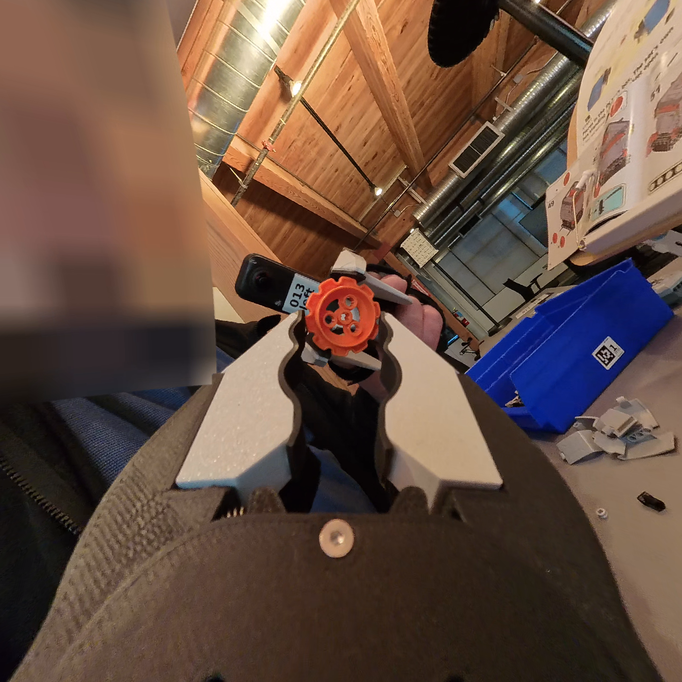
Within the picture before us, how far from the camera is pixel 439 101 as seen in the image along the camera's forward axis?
3774 mm

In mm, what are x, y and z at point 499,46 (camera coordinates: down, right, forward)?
(-3252, 1749, 3162)

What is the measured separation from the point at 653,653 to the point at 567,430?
0.840 feet

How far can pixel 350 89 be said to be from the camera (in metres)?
2.77

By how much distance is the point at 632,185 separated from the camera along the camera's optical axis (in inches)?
10.22

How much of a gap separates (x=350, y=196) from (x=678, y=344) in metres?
4.41

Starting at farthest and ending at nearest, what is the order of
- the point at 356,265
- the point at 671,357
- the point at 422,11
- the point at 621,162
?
the point at 422,11, the point at 671,357, the point at 621,162, the point at 356,265

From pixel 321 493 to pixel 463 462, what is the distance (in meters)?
0.27

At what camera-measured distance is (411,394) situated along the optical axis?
3.34 inches

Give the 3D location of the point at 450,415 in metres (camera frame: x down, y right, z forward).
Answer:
(0.020, 0.030, 0.078)

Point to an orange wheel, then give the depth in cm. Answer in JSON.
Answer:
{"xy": [341, 318], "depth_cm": 14.9}

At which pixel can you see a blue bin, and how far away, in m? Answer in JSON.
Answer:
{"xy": [575, 354], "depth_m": 0.394}

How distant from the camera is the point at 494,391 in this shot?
571 mm

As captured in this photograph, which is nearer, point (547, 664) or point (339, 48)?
point (547, 664)

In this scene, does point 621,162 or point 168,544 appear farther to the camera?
point 621,162

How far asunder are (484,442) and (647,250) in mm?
5668

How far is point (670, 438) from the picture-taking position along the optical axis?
0.842 feet

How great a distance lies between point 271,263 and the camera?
0.27 metres

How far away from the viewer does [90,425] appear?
257 mm
